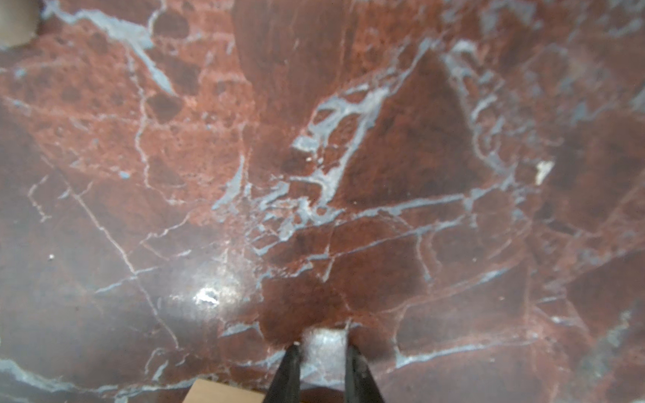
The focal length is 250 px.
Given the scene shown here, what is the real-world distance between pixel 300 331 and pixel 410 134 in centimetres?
7.4

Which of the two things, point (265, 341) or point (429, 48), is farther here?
point (265, 341)

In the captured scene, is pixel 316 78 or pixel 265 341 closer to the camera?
pixel 316 78

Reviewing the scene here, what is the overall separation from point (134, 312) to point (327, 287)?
7.5cm

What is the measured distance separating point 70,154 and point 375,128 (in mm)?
97

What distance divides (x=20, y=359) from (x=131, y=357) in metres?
0.05

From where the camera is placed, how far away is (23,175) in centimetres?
8.4

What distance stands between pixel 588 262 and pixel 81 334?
185mm

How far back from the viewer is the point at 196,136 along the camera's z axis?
0.256 feet

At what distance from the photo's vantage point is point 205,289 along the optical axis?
91mm

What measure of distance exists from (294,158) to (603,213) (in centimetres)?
9.4

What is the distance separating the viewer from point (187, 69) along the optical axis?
0.242ft

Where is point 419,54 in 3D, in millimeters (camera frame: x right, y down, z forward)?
(26, -37, 70)

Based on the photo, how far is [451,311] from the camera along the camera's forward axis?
0.287 feet

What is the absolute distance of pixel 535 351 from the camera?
0.09 m

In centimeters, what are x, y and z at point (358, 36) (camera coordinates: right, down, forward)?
(1.0, -4.1, 7.0)

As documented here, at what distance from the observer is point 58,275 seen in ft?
0.30

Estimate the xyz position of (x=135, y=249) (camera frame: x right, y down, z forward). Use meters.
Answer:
(-0.066, 0.016, 0.088)

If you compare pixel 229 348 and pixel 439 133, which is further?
pixel 229 348

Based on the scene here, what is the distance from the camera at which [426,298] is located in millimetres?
87

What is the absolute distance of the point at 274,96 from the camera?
0.07 m
